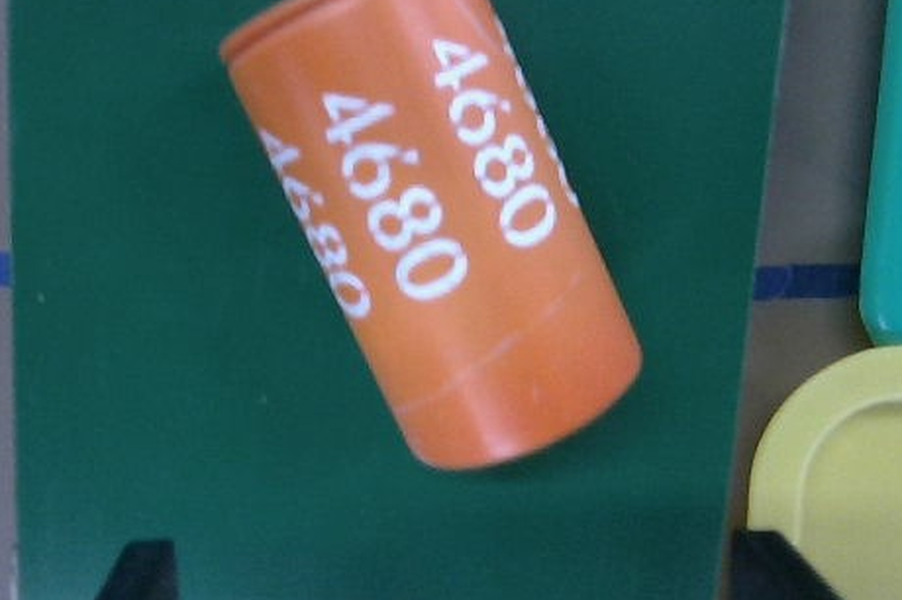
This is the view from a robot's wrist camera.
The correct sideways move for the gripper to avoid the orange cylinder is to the right.
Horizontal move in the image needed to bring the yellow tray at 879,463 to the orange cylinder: left.
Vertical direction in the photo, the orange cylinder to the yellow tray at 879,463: down.
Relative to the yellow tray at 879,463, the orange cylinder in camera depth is closer.
